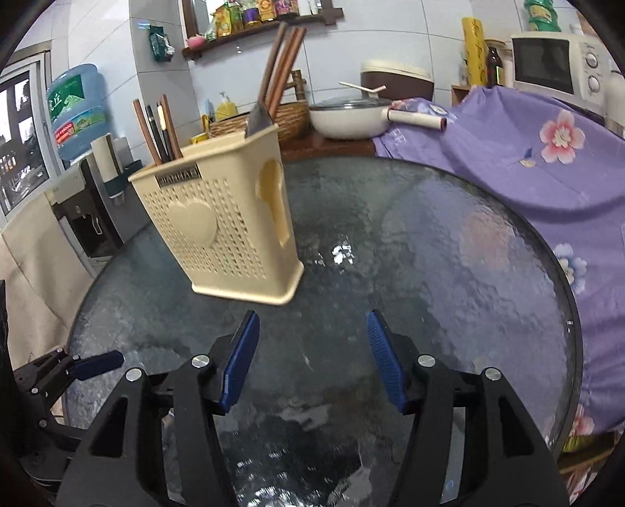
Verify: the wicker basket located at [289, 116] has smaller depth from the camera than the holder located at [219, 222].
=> No.
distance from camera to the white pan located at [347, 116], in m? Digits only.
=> 0.623
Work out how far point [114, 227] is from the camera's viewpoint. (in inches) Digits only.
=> 27.5
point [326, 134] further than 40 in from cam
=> No.
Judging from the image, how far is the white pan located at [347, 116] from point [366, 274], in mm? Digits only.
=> 565
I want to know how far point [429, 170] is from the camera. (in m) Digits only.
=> 0.453
